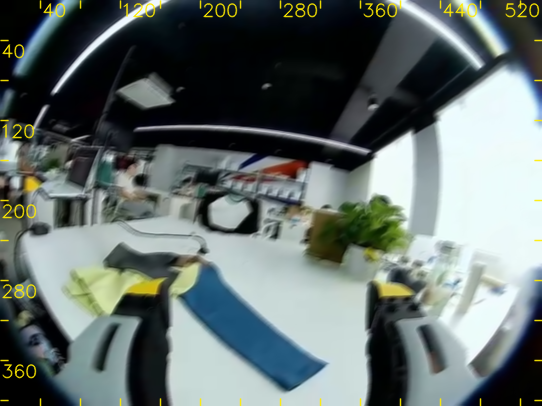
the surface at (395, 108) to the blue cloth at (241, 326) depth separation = 1.801 m
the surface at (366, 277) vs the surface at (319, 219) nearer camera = the surface at (366, 277)
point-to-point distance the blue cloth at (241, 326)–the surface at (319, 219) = 0.739 m
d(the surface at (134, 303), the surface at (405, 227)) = 3.094 m
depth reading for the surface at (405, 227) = 2.196 m
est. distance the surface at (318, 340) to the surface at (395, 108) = 3.249 m
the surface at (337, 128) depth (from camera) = 3.292 m
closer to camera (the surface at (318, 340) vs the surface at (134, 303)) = the surface at (134, 303)
